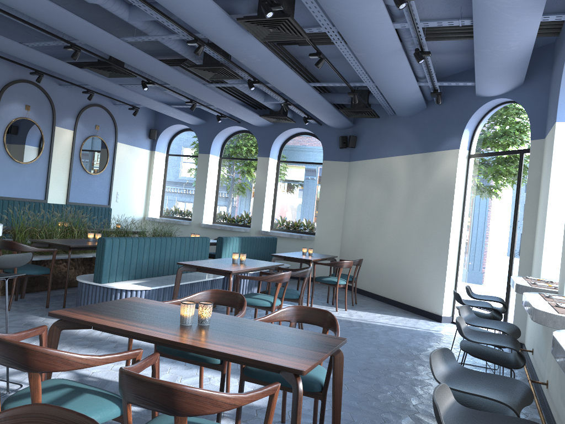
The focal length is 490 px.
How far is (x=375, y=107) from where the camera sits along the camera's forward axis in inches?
387

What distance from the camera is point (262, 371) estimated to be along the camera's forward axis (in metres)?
2.88

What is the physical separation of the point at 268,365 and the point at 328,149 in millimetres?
8965

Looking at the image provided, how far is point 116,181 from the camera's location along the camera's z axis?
37.6 ft

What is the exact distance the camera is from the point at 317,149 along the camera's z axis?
1138 centimetres

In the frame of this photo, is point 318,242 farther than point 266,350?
Yes

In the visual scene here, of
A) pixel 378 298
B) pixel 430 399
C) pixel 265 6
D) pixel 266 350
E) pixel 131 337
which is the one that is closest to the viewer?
pixel 266 350

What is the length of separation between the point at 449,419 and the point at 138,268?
4.73 m

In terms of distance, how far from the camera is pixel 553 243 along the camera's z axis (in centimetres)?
519

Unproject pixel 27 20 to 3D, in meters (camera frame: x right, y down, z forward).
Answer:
(-3.40, -2.54, 6.51)

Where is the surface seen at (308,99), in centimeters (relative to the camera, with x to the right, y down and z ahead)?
(44, -191, 832)

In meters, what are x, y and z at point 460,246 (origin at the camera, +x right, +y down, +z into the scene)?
(2.75, 0.53, 7.55)

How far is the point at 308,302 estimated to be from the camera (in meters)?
7.48

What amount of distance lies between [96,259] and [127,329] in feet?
10.4

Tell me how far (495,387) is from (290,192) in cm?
958

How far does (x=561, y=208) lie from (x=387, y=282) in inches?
160

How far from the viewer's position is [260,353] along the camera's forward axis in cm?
222

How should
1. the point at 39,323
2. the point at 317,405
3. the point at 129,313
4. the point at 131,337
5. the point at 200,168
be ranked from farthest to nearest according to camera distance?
1. the point at 200,168
2. the point at 39,323
3. the point at 317,405
4. the point at 129,313
5. the point at 131,337

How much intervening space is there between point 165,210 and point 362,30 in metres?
8.95

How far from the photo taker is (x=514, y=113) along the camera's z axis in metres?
6.87

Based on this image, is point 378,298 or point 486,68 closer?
point 486,68

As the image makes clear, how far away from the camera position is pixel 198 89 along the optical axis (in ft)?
27.8
